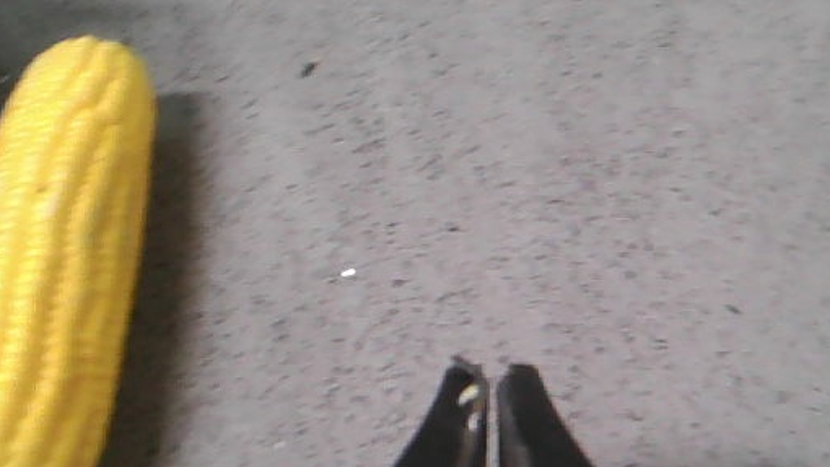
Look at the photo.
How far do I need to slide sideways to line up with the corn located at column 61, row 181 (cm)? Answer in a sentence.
The lateral move that lines the hand up with the corn is 11.9 cm left.
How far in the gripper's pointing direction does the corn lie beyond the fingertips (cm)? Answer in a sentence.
The axial distance from the jaws to the corn is 11.5 cm.
